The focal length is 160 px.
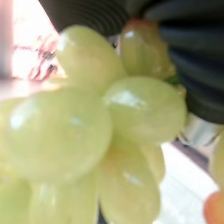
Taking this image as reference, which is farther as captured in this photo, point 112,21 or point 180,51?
point 112,21

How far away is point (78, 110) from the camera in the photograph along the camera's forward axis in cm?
6.5

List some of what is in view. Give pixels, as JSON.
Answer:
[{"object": "grapes", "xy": [75, 134]}]

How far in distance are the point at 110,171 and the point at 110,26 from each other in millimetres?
73

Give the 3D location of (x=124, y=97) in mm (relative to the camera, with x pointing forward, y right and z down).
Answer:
(73, 6, -7)

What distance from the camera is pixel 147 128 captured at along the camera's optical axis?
72 mm

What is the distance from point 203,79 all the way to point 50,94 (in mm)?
59

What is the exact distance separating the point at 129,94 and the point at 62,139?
0.034 meters

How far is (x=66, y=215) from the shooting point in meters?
0.071

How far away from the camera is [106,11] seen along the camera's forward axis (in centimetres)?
7.8

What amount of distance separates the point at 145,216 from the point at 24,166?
2.22 inches

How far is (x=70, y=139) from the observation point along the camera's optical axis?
6.3cm

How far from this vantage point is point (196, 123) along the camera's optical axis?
0.232ft

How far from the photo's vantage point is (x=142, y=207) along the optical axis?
0.231 ft

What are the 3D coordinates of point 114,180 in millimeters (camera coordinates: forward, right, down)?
(76, 1, 33)

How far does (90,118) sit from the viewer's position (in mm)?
67
